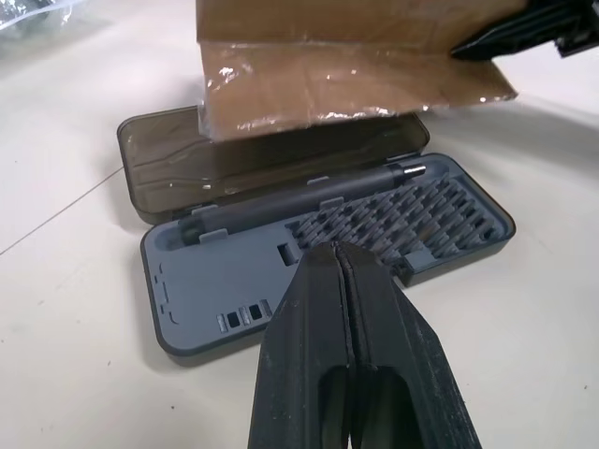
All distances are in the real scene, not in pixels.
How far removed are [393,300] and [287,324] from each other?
0.021m

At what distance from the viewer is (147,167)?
0.231 metres

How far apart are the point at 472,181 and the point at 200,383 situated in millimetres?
195

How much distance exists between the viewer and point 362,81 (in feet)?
0.789

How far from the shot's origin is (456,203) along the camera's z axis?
0.223 metres

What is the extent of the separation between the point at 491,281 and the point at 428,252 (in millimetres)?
41

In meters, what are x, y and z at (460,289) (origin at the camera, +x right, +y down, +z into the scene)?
(0.087, 0.035, 0.201)

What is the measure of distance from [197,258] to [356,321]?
0.461ft

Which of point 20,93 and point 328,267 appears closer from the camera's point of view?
point 328,267

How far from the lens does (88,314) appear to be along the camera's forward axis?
184 millimetres

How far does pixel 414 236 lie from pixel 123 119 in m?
0.236

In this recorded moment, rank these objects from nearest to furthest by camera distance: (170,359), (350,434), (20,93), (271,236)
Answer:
(350,434) → (170,359) → (271,236) → (20,93)

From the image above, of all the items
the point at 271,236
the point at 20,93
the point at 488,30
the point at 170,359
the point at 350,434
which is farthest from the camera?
the point at 20,93

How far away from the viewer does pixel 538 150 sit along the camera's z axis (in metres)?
0.280

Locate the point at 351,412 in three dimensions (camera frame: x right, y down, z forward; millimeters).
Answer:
(9, 32, 62)

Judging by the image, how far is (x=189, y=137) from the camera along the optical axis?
9.77 inches

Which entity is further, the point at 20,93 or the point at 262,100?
the point at 20,93

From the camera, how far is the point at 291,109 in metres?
0.226

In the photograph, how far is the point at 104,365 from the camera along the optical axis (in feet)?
0.551

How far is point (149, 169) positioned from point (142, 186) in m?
0.014

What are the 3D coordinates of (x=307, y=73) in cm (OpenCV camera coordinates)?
(0.5, -9.7, 23.4)

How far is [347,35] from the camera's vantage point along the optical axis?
23.6 centimetres
